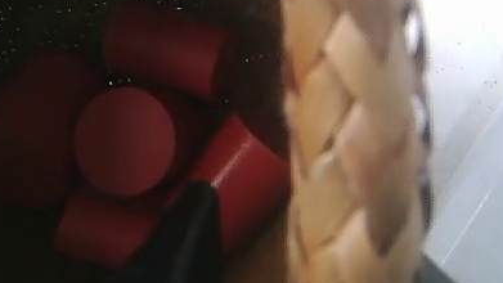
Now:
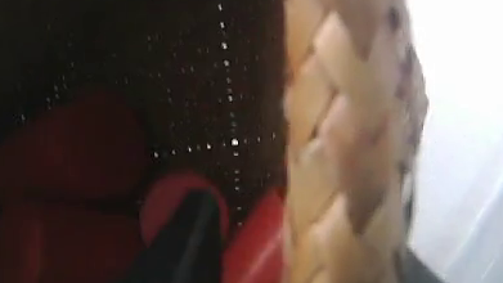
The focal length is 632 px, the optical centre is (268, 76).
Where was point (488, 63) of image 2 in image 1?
[472, 8]
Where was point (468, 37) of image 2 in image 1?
out of view
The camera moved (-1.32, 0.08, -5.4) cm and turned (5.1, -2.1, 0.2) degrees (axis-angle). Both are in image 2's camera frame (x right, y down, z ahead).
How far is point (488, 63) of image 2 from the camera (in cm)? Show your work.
Same point in image 1: (472, 8)
Lens distortion: small
With the camera's turn undone = (472, 8) rotated by (-5.1, 2.1, -0.2) degrees = (497, 63)
Parallax in x = 497 − 488 = 9 px, too small to triangulate
Depth ≈ 40.1 cm
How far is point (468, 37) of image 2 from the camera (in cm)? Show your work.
Same point in image 1: out of view, so can't triangulate
Depth ≈ 41.3 cm
